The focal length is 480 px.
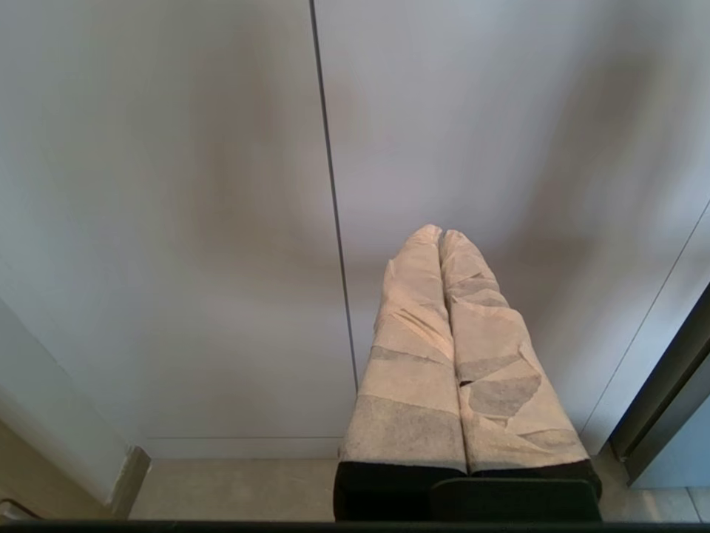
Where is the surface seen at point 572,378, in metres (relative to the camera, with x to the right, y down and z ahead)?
(0.391, 0.201, 0.849)

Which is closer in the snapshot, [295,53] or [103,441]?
[295,53]

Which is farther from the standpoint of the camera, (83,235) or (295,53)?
(83,235)

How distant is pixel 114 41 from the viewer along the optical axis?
0.461 metres

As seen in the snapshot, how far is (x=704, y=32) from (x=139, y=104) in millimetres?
548

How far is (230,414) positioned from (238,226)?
0.480 meters

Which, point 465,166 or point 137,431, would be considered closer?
point 465,166

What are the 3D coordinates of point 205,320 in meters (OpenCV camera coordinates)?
(-0.222, 0.079, 0.746)

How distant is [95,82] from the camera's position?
49.0 cm

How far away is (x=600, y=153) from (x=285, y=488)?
0.878 meters

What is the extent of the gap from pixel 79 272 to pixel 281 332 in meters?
0.282

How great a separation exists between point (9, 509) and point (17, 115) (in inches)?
22.21

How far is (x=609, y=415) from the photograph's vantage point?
0.943 m

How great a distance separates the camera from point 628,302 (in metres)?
0.700

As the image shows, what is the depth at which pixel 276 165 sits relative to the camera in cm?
55.2

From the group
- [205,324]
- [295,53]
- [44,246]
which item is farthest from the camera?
[205,324]

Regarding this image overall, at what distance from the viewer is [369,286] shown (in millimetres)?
685

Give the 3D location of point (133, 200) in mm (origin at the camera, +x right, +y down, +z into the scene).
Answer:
(-257, -77, 590)

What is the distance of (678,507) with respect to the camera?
0.956 meters

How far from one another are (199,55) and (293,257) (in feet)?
0.882

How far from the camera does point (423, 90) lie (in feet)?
1.585

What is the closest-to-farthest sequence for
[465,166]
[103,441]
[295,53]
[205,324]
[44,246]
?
[295,53]
[465,166]
[44,246]
[205,324]
[103,441]

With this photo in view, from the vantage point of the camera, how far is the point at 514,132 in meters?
0.511
